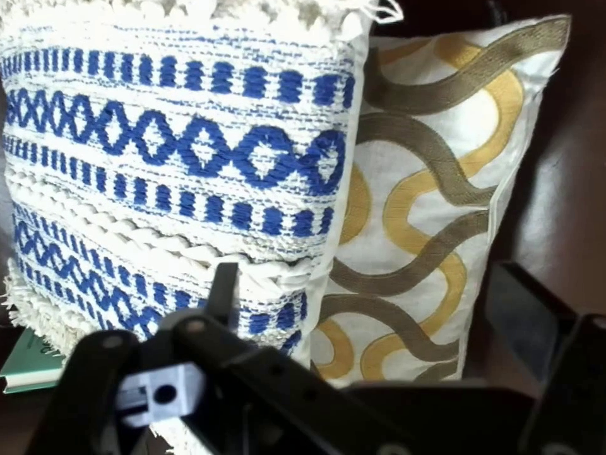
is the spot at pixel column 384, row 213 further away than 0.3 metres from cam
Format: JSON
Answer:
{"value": true}
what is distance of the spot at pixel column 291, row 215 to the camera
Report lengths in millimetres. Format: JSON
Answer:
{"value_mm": 296}
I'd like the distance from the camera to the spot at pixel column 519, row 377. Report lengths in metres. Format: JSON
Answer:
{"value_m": 0.538}
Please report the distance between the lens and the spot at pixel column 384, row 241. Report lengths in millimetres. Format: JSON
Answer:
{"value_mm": 420}
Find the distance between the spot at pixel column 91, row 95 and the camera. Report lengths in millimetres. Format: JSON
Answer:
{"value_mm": 347}
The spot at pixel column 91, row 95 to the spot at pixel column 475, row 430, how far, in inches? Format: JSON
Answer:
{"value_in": 13.9}
